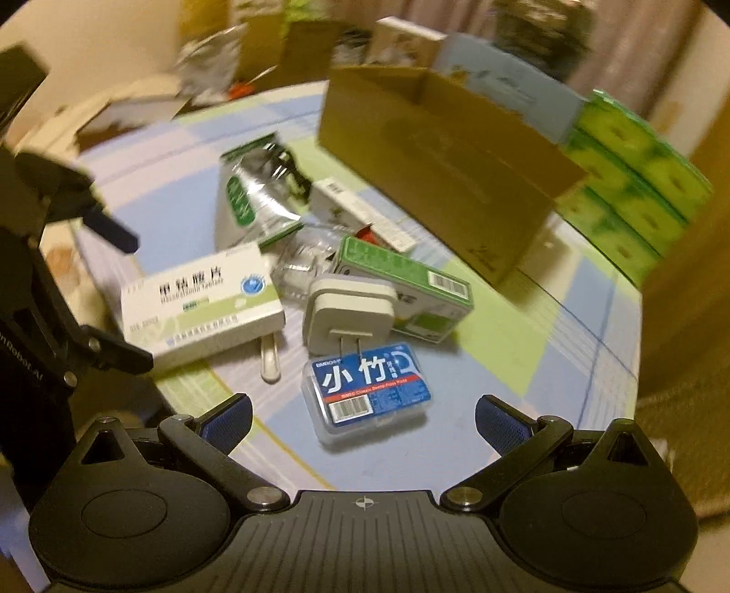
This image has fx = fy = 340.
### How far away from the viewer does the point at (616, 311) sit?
roughly 42.2 centimeters

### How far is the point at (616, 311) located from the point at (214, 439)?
roughly 54.6 centimeters

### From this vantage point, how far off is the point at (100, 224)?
roughly 18.1 centimeters

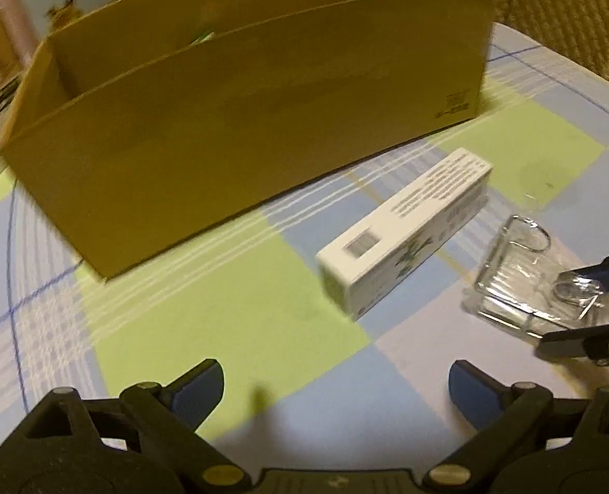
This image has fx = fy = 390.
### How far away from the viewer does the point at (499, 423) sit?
roughly 7.1 centimeters

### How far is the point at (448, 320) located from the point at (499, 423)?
roughly 13.5 centimeters

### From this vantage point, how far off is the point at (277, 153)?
roughly 24.2 centimeters

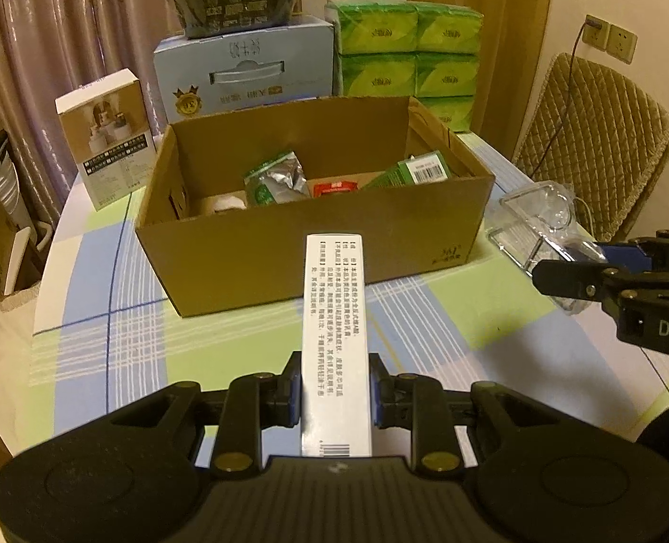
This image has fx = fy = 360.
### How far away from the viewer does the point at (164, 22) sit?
roughly 95.7 centimeters

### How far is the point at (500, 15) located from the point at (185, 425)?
roughly 103.7 centimeters

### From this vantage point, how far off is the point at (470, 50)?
roughly 50.1 centimeters

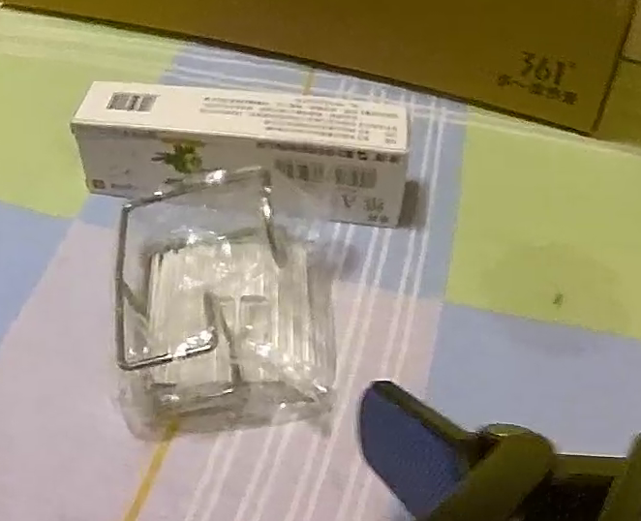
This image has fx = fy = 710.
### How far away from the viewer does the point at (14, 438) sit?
roughly 21.9 centimeters

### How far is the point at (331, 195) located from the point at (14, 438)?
roughly 14.3 centimeters

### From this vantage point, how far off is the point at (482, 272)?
roughly 27.0 centimeters

